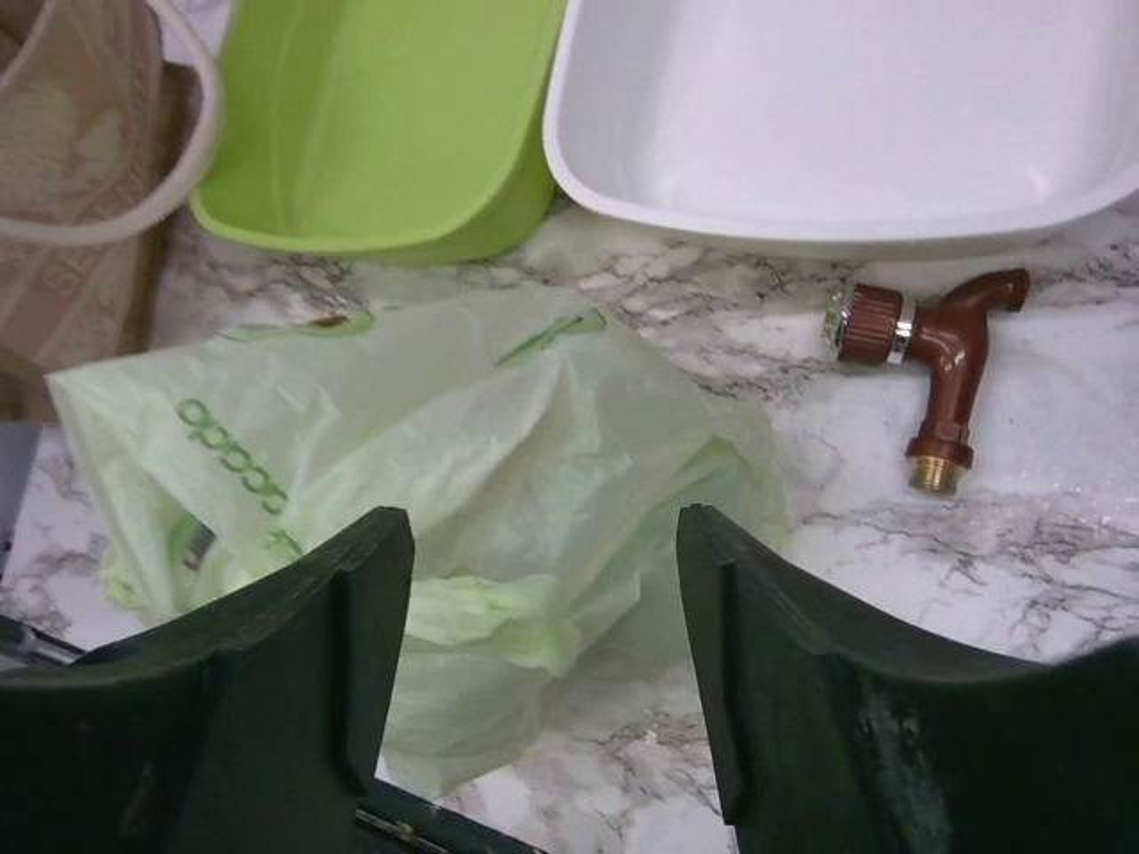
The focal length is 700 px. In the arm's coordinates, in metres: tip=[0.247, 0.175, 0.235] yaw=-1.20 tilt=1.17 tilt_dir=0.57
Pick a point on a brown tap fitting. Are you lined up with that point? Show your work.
Brown tap fitting: at (876, 328)
Where the gripper would land, going straight down: (758, 570)
Error right in the image ≈ 0.068 m
Error up in the image ≈ 0.103 m
Image right, in the arm's axes = (cos(yaw), sin(yaw)) = (cos(-1.20), sin(-1.20)) = (0.362, -0.932)
Image up, in the arm's axes = (-sin(yaw), cos(yaw)) = (0.932, 0.362)
Move = error right × image right + error up × image up = 0.068 × (0.362, -0.932) + 0.103 × (0.932, 0.362) = (0.121, -0.026) m
New position = tip + move = (0.247, 0.175) + (0.121, -0.026) = (0.368, 0.149) m
Distance to move = √(0.121² + (-0.026)²) = 0.124 m
Lined up (within 0.02 m)? 0.124 ≥ 0.02, so no
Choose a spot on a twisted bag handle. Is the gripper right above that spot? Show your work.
Twisted bag handle: at (196, 161)
Where the gripper would land, going straight down: (758, 570)
Error right in the image ≈ -0.331 m
Error up in the image ≈ 0.276 m
Image right, in the arm's axes = (cos(yaw), sin(yaw)) = (cos(-1.20), sin(-1.20)) = (0.362, -0.932)
Image up, in the arm's axes = (-sin(yaw), cos(yaw)) = (0.932, 0.362)
Move = error right × image right + error up × image up = -0.331 × (0.362, -0.932) + 0.276 × (0.932, 0.362) = (0.137, 0.408) m
New position = tip + move = (0.247, 0.175) + (0.137, 0.408) = (0.384, 0.583) m
Distance to move = √(0.137² + 0.408²) = 0.430 m
Lined up (within 0.02 m)? 0.430 ≥ 0.02, so no
